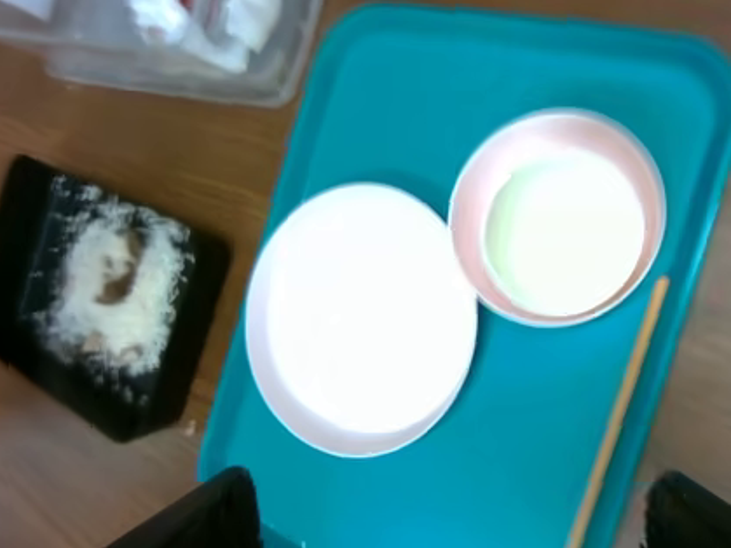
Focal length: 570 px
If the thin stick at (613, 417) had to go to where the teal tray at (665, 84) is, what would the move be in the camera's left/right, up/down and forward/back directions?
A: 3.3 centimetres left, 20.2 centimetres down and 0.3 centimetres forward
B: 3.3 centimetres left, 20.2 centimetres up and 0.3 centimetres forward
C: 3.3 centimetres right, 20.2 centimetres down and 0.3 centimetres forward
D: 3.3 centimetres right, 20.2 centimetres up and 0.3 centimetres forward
D
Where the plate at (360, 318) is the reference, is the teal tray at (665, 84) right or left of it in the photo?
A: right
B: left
A
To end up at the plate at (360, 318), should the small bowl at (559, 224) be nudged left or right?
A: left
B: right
A
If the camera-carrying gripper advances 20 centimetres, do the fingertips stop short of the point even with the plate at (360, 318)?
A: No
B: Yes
B
